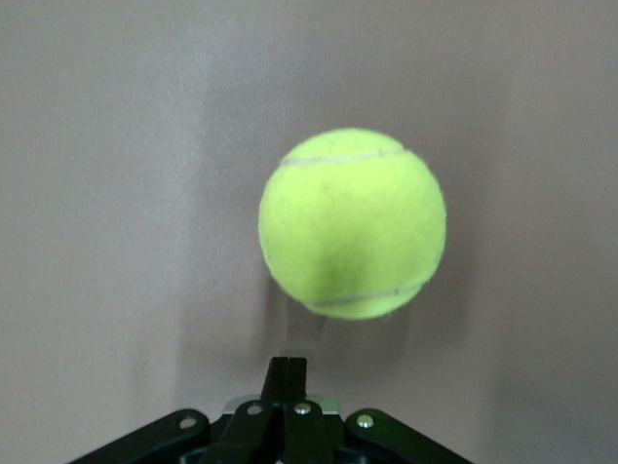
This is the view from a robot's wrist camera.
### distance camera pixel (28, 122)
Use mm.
142 millimetres.

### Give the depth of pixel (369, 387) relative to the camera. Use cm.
16 centimetres.

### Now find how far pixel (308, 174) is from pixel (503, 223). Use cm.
10 centimetres.

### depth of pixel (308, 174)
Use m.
0.11 metres.

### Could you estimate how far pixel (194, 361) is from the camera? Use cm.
16 centimetres.

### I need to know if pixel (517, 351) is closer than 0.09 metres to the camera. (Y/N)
N.

